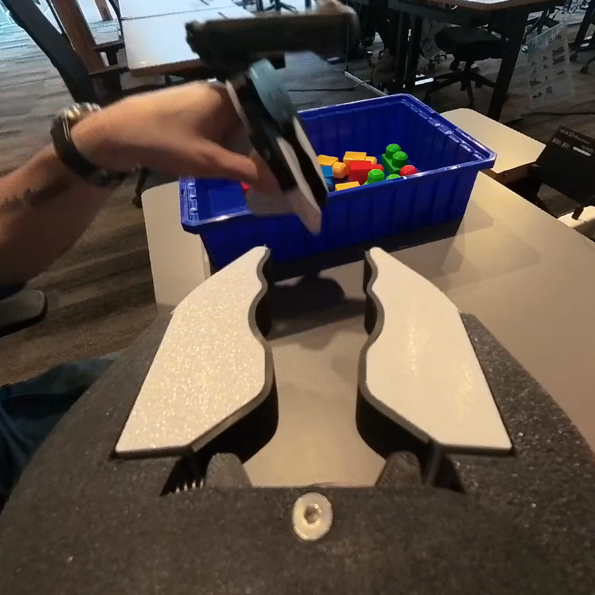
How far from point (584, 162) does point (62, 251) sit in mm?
755

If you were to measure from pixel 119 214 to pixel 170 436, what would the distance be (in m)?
2.32

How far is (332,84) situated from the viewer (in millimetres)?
3238

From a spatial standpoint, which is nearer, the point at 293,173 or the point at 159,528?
the point at 159,528

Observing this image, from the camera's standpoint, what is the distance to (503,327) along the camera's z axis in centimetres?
38.2

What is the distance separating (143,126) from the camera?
270 millimetres

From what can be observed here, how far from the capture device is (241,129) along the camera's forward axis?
29.3cm

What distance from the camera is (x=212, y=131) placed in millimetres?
280

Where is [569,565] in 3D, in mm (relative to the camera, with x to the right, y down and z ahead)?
(38, 37, 49)

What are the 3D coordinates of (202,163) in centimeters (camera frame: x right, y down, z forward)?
(-7.6, -11.2, 28.0)

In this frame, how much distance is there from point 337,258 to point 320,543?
0.45m

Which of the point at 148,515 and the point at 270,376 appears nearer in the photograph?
the point at 148,515

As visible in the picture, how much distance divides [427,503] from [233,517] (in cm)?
2.8

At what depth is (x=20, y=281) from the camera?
37.7 centimetres

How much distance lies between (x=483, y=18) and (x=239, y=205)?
7.305ft

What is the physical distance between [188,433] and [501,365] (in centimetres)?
6.7

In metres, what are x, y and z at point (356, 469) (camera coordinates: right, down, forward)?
(0.053, 0.146, 0.309)

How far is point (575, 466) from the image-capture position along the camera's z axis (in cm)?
5.8

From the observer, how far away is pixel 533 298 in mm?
401

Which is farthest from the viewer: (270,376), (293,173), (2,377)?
(2,377)

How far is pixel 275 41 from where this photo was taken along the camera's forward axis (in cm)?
24.2

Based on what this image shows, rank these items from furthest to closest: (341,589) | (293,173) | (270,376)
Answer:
1. (293,173)
2. (270,376)
3. (341,589)

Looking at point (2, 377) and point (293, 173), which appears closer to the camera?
point (293, 173)
